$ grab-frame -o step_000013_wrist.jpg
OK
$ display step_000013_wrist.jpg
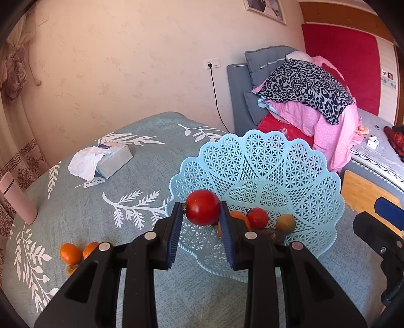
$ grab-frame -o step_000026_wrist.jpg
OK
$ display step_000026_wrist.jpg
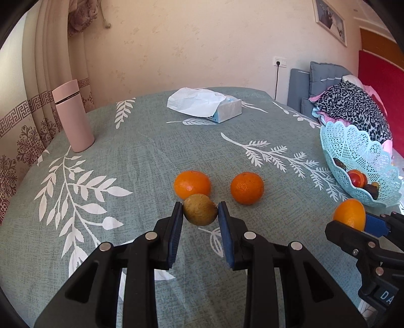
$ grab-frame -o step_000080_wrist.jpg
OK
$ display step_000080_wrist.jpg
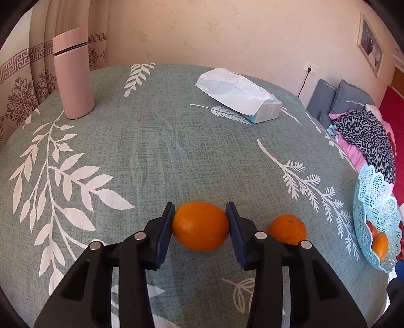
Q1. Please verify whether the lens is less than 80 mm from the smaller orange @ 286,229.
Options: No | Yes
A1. No

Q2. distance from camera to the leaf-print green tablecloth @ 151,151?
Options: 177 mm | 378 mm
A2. 177 mm

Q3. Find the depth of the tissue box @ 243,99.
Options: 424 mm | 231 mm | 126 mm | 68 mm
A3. 231 mm

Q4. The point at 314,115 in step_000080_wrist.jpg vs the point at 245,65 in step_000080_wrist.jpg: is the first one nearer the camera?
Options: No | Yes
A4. No

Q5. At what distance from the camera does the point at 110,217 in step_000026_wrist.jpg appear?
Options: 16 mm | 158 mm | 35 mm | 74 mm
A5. 158 mm

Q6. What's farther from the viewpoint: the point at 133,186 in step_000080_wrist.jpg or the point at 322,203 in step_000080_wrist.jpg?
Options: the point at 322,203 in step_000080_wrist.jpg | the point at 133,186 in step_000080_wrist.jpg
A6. the point at 322,203 in step_000080_wrist.jpg

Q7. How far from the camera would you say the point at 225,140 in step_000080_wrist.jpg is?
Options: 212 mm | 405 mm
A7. 212 mm

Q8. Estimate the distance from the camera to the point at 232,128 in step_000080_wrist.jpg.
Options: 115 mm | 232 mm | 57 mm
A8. 232 mm

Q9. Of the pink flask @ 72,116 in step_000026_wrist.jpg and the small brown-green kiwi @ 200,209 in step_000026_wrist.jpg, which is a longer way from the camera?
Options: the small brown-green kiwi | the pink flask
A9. the pink flask

